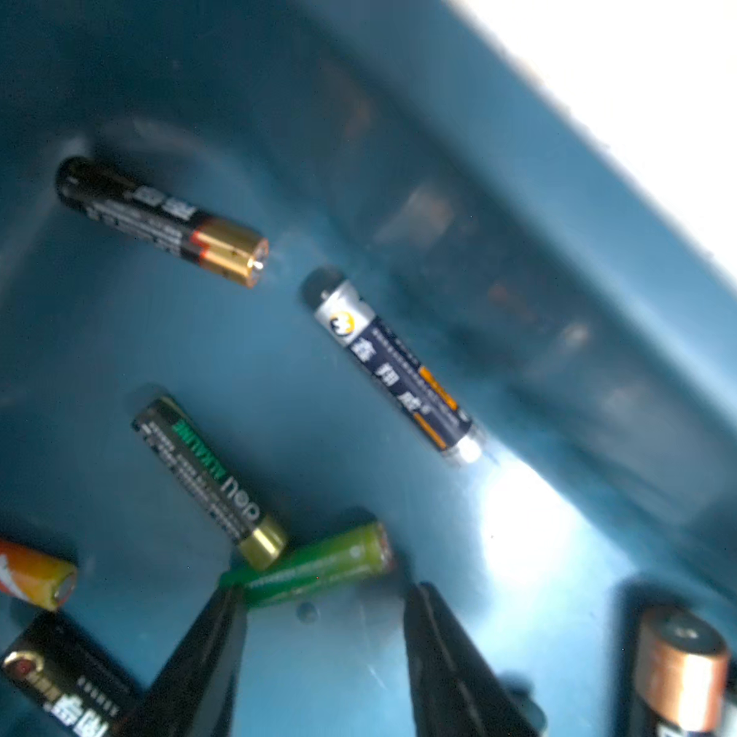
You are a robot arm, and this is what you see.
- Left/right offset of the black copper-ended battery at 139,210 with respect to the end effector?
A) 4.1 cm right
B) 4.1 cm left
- B
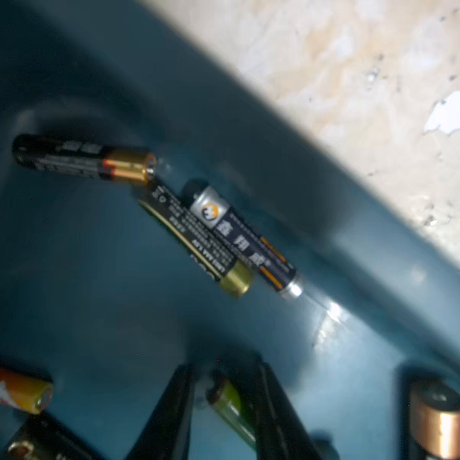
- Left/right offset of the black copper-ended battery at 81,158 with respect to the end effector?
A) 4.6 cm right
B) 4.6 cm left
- B
